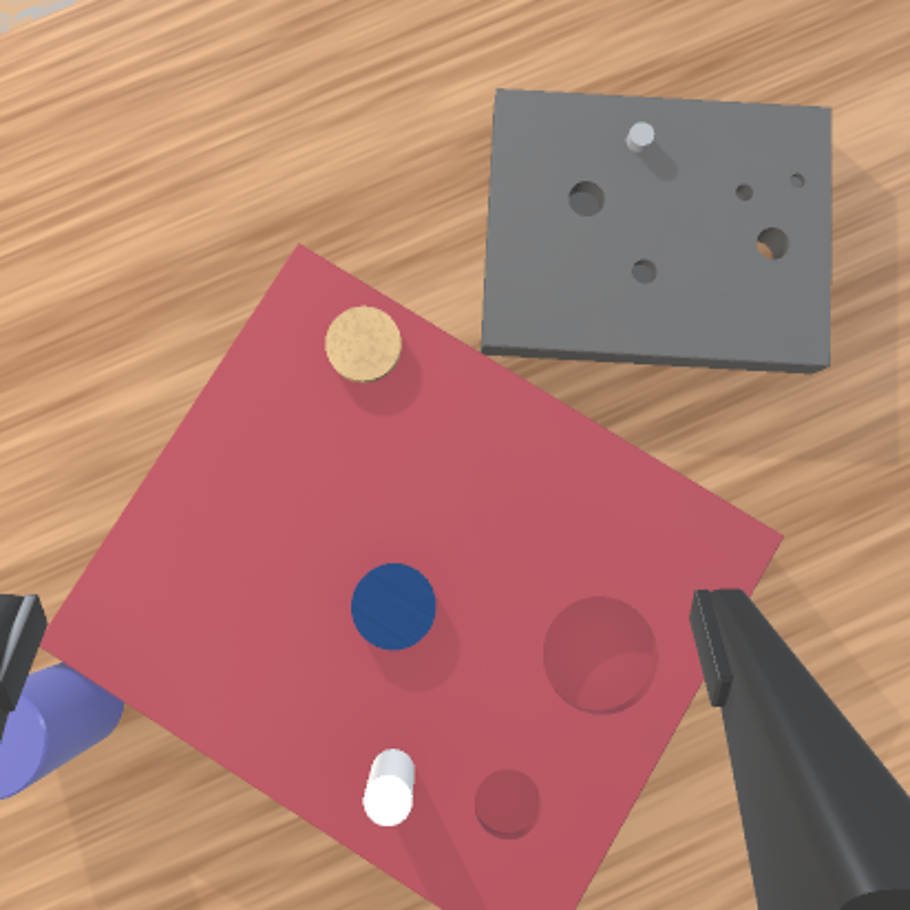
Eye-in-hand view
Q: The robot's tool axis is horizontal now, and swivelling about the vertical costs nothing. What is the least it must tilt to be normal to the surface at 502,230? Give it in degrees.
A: About 89 degrees
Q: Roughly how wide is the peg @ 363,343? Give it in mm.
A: About 27 millimeters
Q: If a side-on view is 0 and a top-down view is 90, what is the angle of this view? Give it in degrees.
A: About 86 degrees
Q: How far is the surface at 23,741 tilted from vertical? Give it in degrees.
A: About 90 degrees
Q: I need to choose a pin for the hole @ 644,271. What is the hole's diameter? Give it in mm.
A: About 9 millimeters
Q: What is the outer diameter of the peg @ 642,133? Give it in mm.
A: About 9 millimeters
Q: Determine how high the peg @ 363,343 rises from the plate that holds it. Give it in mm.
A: About 6 millimeters
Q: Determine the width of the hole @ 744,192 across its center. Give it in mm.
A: About 7 millimeters
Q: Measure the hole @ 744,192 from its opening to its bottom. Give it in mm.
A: About 10 millimeters
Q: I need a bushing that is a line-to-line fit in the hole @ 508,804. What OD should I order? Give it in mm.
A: About 23 millimeters
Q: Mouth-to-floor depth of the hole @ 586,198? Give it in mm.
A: About 13 millimeters
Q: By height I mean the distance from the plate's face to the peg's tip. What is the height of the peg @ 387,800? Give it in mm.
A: About 38 millimeters
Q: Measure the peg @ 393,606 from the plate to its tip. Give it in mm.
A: About 7 millimeters
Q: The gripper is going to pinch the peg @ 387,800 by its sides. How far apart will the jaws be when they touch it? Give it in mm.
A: About 15 millimeters
